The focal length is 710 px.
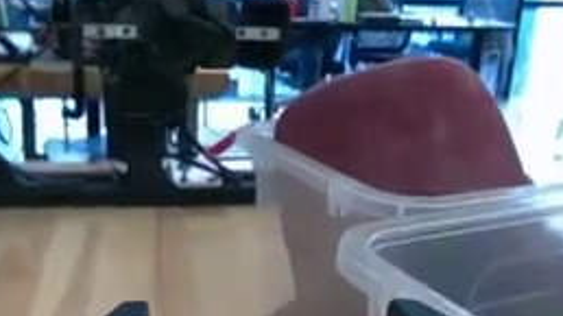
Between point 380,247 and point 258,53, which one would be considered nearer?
point 380,247

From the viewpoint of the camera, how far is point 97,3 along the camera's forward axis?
1.882ft

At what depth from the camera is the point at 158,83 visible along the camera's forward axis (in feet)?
2.400

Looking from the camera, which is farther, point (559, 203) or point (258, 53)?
point (258, 53)

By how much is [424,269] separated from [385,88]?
15.2 centimetres

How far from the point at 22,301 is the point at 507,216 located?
1.234 ft

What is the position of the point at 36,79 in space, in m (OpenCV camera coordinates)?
(-0.651, -0.207, 1.845)

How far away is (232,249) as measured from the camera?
2.153ft

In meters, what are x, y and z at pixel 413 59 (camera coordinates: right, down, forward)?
(0.074, -0.055, 0.423)

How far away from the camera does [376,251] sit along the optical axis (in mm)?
271

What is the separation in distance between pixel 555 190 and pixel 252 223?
1.416 ft

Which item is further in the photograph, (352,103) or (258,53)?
(258,53)

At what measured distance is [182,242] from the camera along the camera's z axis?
66.6 centimetres

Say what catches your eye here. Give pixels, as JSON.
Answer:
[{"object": "tubs", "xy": [328, 284]}]

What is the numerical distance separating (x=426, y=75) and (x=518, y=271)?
14.2 cm

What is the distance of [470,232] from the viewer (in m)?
0.299

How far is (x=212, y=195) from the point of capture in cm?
78.0

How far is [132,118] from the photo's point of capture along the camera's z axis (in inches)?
29.22
